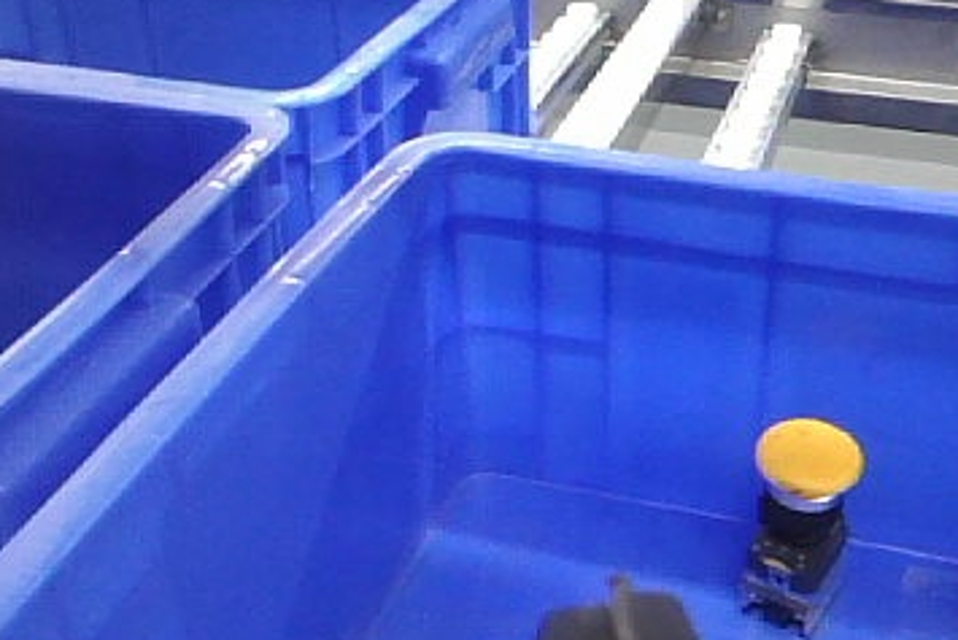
What's the distance from my viewpoint to the yellow button?
48.3 cm
Please work out how wide the yellow button is.
3.8 cm
